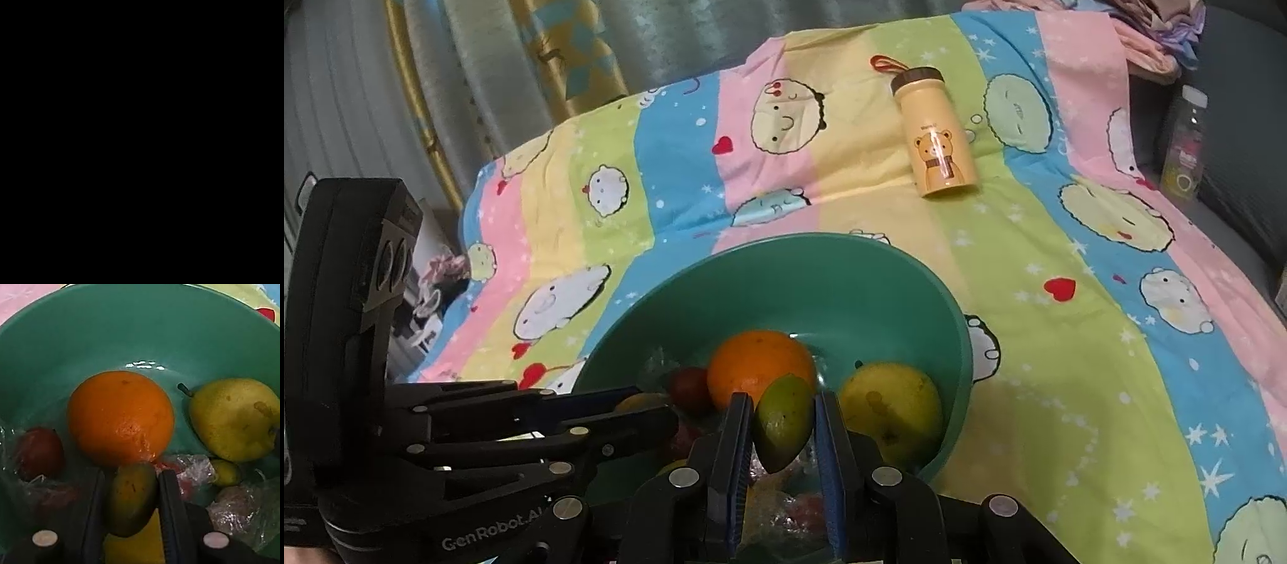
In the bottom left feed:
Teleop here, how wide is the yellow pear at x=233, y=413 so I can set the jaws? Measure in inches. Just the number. 2.2
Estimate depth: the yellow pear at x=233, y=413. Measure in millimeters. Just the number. 185
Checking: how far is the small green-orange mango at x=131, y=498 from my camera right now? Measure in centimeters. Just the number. 10.6
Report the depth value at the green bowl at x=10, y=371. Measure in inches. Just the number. 6.8
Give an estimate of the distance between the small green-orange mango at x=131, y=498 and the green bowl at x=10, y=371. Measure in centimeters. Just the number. 10.9
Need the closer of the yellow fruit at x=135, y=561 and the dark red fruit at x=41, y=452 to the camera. yellow fruit
